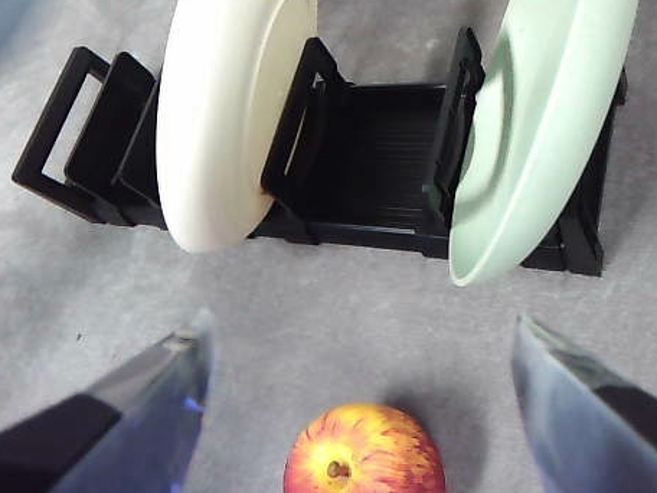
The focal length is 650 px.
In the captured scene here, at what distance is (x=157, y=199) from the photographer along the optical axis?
46.1 centimetres

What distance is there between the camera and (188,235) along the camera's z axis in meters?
0.33

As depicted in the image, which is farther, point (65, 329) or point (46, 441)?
point (65, 329)

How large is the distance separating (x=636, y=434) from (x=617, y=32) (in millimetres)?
162

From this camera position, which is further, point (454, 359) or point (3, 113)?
point (3, 113)

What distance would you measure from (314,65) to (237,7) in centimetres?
12.1

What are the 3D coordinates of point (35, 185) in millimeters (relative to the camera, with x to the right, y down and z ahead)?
(-212, -45, 483)

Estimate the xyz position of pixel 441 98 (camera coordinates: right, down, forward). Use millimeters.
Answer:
(73, -95, 410)

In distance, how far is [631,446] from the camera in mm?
86

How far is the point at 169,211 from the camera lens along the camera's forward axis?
0.31m

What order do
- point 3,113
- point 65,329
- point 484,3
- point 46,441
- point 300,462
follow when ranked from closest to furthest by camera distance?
point 46,441, point 300,462, point 484,3, point 65,329, point 3,113

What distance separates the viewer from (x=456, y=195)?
14.17 inches

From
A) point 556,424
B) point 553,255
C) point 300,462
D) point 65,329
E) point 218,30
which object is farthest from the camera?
point 65,329

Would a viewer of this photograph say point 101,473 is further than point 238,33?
No

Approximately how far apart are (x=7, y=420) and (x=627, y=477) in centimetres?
50.0

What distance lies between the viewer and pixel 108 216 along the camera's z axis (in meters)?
0.51

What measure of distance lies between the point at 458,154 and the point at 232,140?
0.425ft

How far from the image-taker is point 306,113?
0.43 meters

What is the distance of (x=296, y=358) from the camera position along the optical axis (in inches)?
15.84

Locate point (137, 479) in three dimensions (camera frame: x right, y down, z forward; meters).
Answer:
(-0.028, 0.034, 0.099)

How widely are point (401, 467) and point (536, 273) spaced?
13.2cm

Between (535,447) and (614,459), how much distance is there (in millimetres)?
28

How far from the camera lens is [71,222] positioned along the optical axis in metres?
0.55
